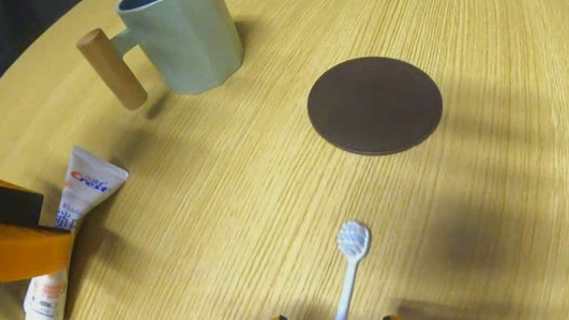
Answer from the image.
**Suppose each object is pasted where the other one was. Is the cup @ (173,11) now to the left or right of the white toothbrush @ (354,235)?**
right

**Which arrow key, left or right, moves a cursor on this image from the cup @ (173,11) toward the white toothbrush @ (354,235)?**
right

